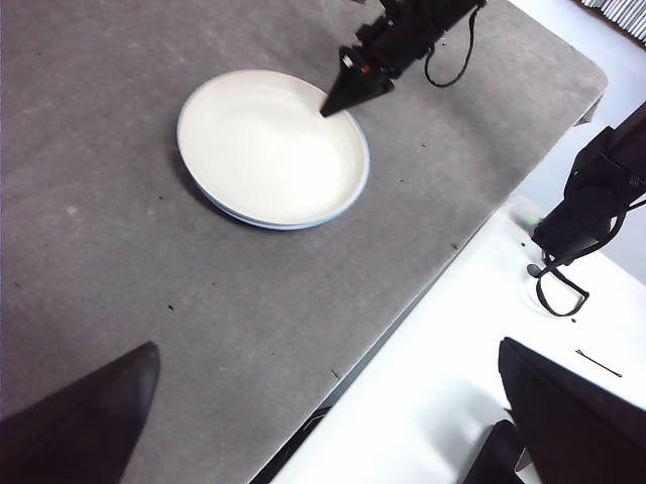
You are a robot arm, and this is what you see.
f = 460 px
Between the black stand @ 589,202 and the spot at 325,365, the object deeper in the scene is the black stand @ 589,202.
In the real scene, the spot at 276,198 and the black stand @ 589,202 are separated by 33.6 cm, point to point.
The spot at 185,337 and the spot at 214,130 are 24.3 cm apart.
In this image, the depth of the spot at 538,376 is roughly 9.9 cm.
The camera sees the spot at 276,198 at a depth of 50.1 cm.
The image puts the spot at 149,131 at a depth of 51.3 cm.
The range from the camera to the spot at 52,184 is 44.5 cm.
Comparing the spot at 214,130 with the spot at 185,337, the object at greater depth is the spot at 214,130.
